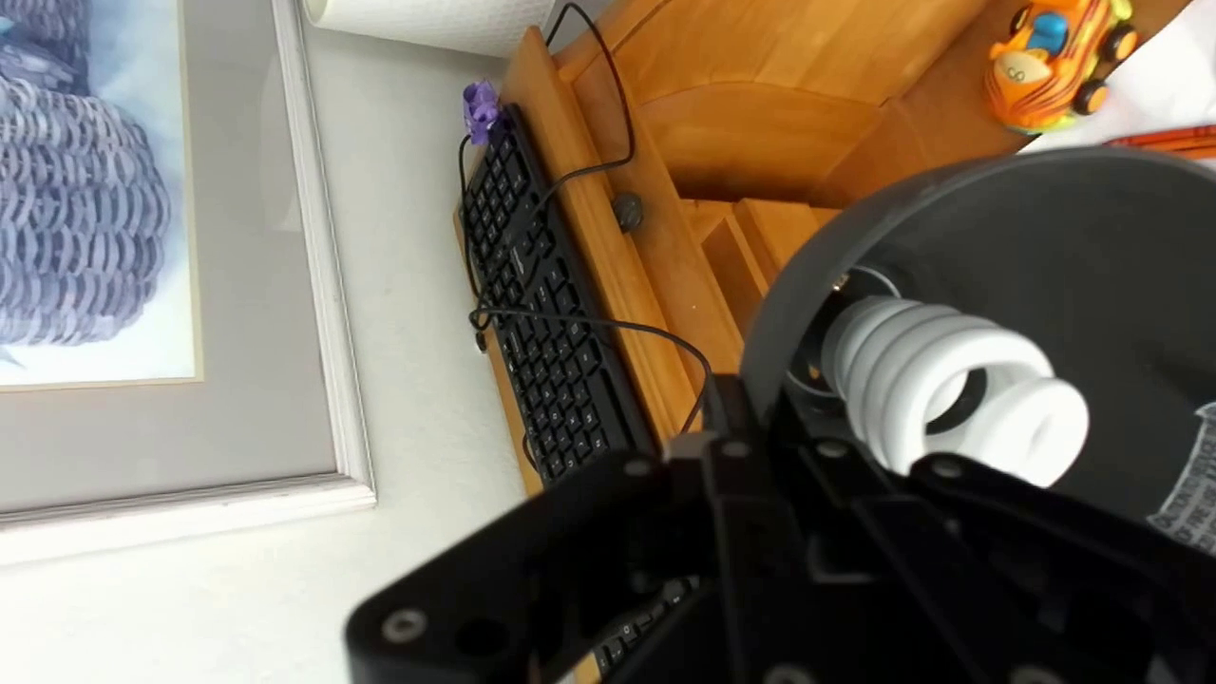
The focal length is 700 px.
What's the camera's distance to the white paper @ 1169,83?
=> 55.2 cm
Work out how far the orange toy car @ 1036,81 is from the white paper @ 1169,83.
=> 9.3 cm
